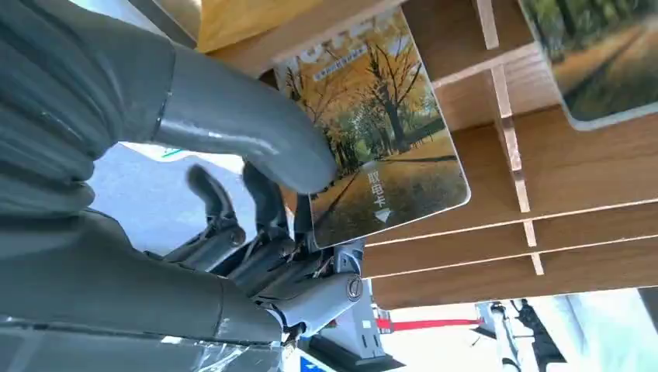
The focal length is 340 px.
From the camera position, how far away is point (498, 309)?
180.3cm

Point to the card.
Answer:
(373,148)
